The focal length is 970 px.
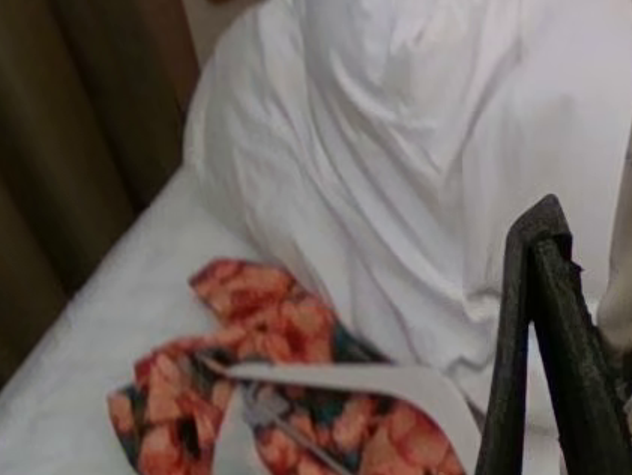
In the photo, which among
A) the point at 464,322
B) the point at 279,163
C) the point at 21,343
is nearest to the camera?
the point at 464,322

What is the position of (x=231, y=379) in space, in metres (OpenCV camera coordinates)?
(-0.083, 0.149, 1.055)

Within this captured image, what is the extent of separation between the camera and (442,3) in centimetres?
92.9

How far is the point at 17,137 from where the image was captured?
193.9cm

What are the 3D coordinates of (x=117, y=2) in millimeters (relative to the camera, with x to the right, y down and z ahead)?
(-377, -466, 2073)

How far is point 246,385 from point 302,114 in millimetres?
305

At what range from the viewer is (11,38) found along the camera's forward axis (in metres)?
1.893

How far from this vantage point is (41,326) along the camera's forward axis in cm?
197.6

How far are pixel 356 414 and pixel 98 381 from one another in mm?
323

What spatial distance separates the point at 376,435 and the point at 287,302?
8.18 inches

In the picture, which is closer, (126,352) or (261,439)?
(261,439)

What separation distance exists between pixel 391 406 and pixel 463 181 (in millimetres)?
234

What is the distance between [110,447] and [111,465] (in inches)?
0.96

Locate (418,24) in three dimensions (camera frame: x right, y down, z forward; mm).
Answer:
(98, -201, 923)

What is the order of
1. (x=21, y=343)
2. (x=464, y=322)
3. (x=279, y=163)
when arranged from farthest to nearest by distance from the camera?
(x=21, y=343)
(x=279, y=163)
(x=464, y=322)

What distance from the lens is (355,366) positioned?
983 mm

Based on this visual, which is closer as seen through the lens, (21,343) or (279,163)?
(279,163)

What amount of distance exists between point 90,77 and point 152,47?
0.136 meters

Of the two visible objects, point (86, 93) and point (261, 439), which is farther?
point (86, 93)

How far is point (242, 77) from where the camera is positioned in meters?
1.227

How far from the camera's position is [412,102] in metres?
0.920

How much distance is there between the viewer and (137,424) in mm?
1027

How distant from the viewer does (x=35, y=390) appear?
3.787 feet
